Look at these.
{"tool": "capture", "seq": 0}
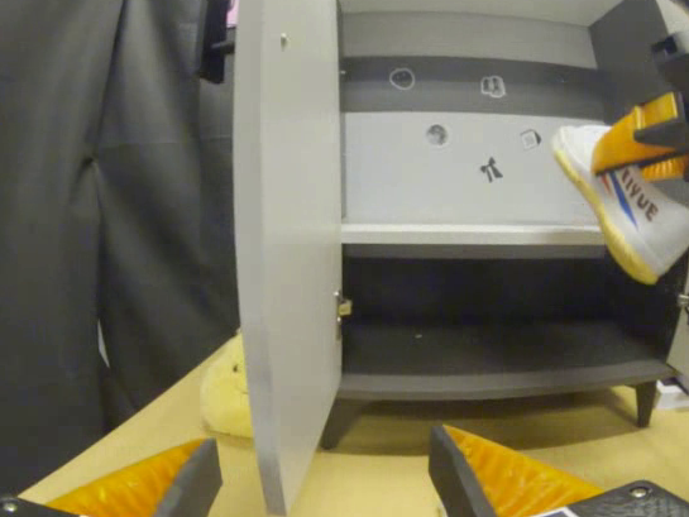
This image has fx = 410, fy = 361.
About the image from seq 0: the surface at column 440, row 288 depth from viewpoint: 70.6 centimeters
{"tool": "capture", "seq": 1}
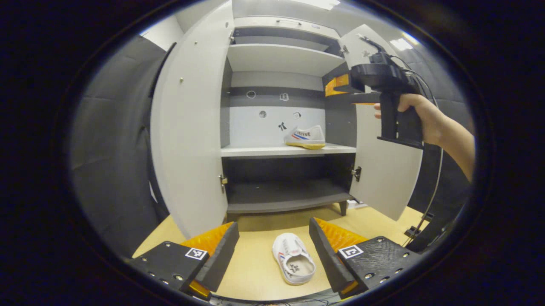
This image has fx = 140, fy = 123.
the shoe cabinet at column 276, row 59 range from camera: 49.0 centimeters
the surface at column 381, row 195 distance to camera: 31.3 centimeters
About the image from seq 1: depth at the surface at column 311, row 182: 62.3 centimeters
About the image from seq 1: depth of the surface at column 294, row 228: 45.4 centimeters
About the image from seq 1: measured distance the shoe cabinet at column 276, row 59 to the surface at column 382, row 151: 61.3 centimeters
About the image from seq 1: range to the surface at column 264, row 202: 45.5 centimeters
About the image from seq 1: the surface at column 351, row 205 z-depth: 53.2 centimeters
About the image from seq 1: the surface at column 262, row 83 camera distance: 59.7 centimeters
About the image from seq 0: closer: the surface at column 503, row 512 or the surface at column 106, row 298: the surface at column 503, row 512
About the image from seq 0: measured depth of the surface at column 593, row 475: 38.0 centimeters
